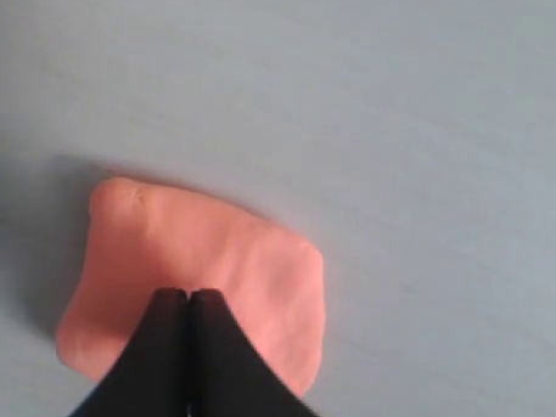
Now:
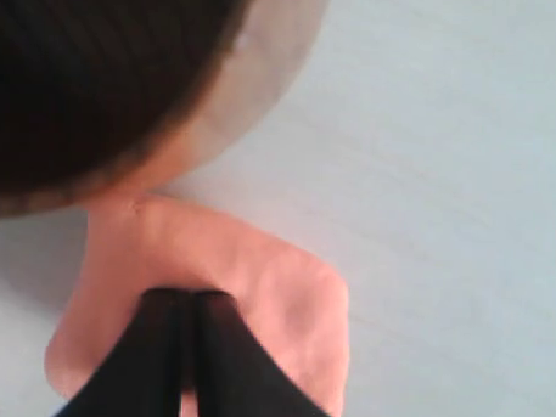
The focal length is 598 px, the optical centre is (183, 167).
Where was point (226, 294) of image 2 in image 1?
moved
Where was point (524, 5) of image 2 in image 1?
out of view
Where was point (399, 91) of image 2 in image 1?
[125, 32]
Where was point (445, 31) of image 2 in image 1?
out of view
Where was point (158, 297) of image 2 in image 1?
on the gripper
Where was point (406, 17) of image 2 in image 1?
out of view
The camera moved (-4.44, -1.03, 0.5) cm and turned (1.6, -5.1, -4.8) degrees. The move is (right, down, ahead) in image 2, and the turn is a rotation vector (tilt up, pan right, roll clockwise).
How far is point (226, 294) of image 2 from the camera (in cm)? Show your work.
Same point in image 1: it moved, so can't triangulate
Depth ≈ 11.5 cm
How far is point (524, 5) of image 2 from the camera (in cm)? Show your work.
Same point in image 1: out of view, so can't triangulate
Depth ≈ 12.0 cm
